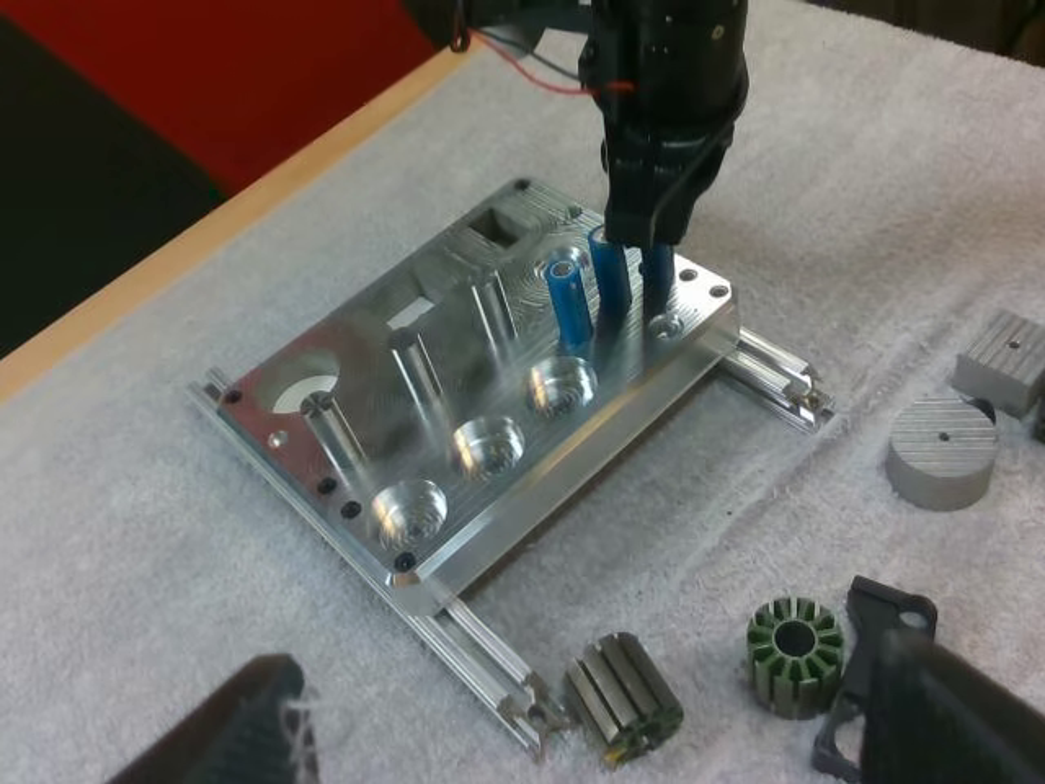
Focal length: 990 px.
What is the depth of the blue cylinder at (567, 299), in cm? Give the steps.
Real size ~ 5.0 cm
Edge pixels: (559, 255), (576, 345)
Size in the image = sqrt((576 - 559)**2 + (345 - 255)**2) = 92 px
Distance = focal length * real size / size in the image = 990 * 5.0 / 92 = 53.8 cm
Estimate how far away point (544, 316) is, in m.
0.553
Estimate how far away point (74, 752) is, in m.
0.501
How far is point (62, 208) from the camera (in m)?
1.009
